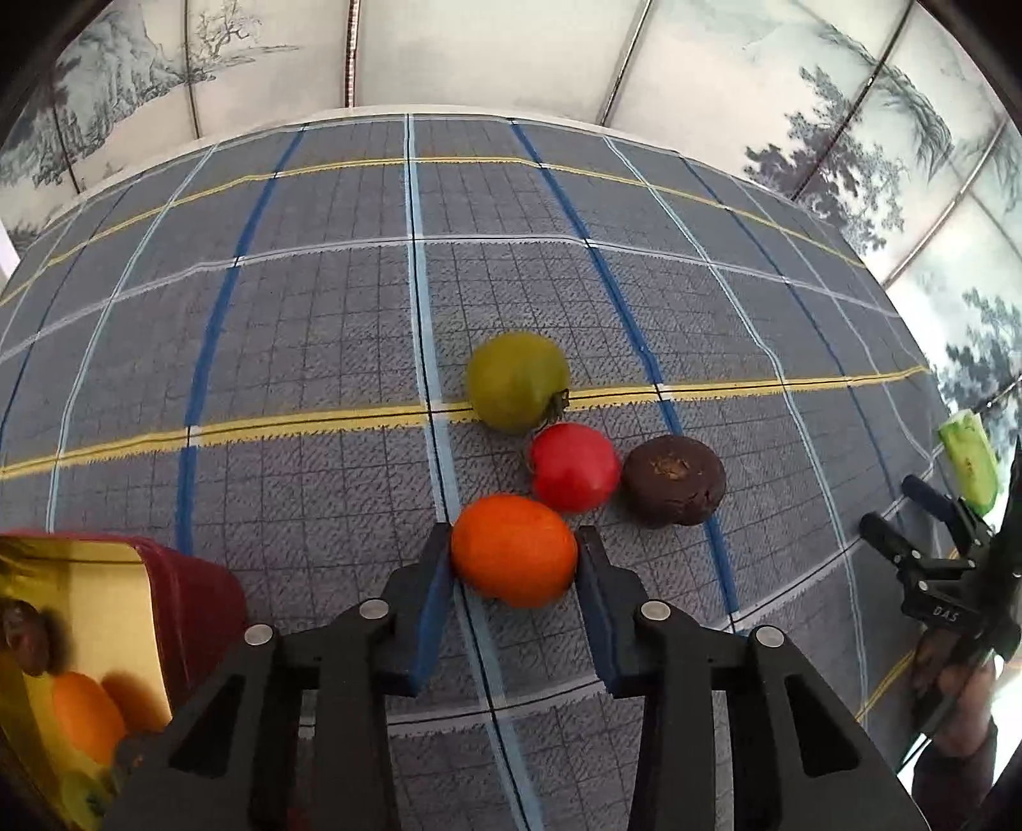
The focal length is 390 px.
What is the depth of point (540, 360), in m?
0.13
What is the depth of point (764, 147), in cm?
54.3
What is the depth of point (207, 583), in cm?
8.0
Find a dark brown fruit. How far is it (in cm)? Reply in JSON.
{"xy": [674, 480], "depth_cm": 12.6}
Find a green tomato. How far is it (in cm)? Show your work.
Location: (518, 381)
Edges: (465, 382), (570, 382)
Apparent span = 570 - 465 = 105 px
True span ~ 3.6 cm
Distance = focal length * true span / apparent span = 390 * 3.6 / 105 = 13.4 cm
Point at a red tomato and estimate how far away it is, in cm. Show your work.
Location: (575, 467)
Edges: (529, 467), (621, 467)
Apparent span = 621 - 529 = 92 px
True span ~ 3.1 cm
Distance = focal length * true span / apparent span = 390 * 3.1 / 92 = 13.1 cm
